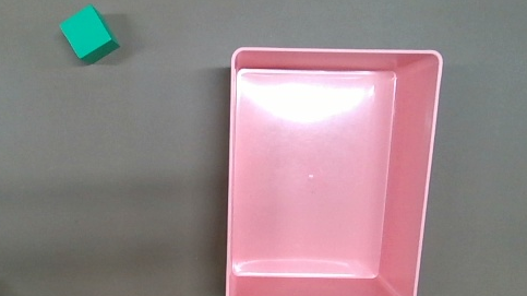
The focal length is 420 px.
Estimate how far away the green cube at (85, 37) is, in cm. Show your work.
Actual size ≈ 5.2 cm
Edge pixels: (71, 46), (106, 24)
Apparent size = sqrt((106 - 71)^2 + (46 - 24)^2) = 41 px
Distance = focal length * actual size / apparent size = 420 * 5.2 / 41 = 53.3 cm
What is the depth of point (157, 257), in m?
0.63
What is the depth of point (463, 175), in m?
0.59
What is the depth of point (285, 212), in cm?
61.2
